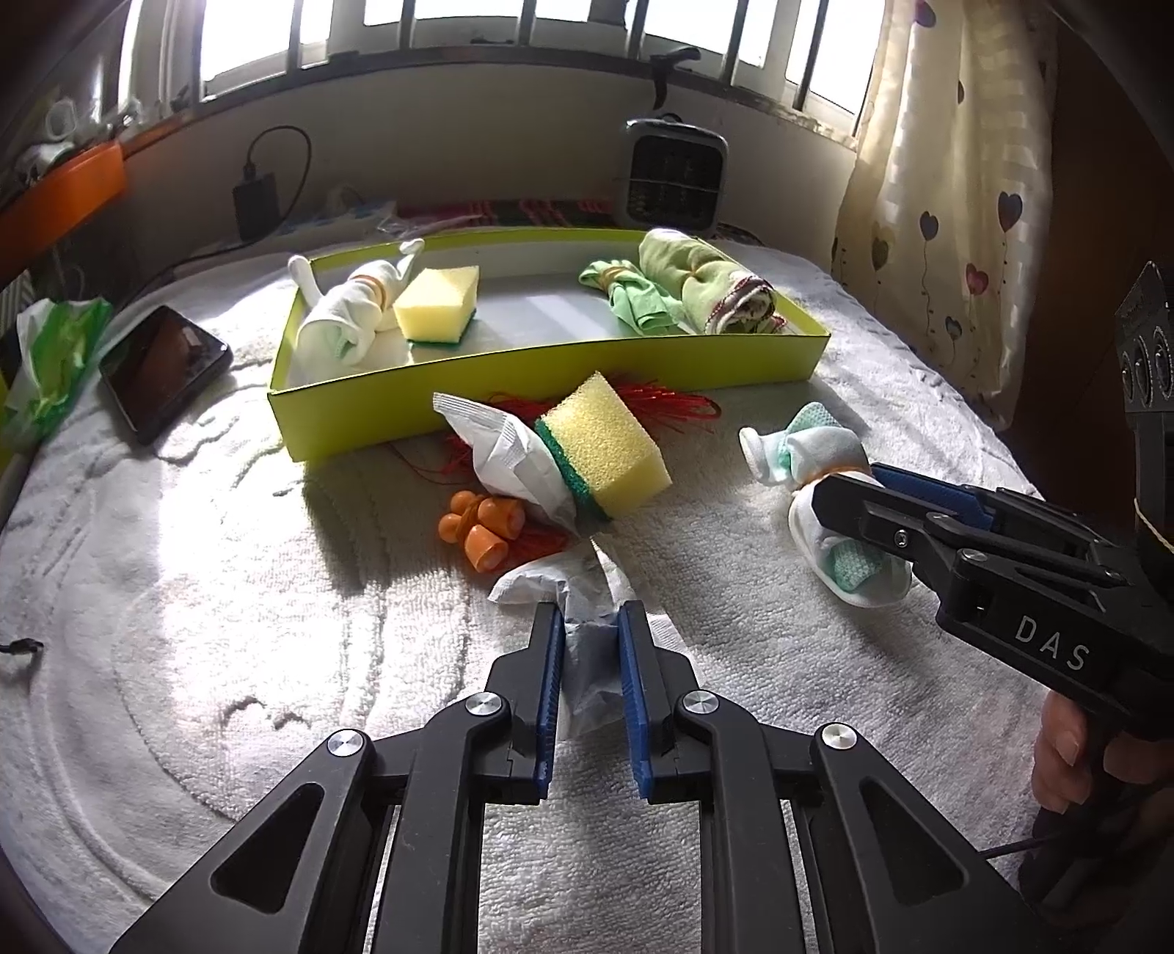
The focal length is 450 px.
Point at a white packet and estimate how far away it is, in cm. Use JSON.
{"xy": [507, 459], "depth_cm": 12.4}
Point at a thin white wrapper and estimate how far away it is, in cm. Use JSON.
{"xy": [580, 588], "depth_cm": 11.6}
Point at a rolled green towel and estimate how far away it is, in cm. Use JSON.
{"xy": [709, 287], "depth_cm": 22.3}
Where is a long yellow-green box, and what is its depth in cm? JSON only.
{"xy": [514, 382], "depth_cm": 16.7}
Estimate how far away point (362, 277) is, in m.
0.190
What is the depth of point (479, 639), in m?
0.128
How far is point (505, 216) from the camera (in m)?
0.424
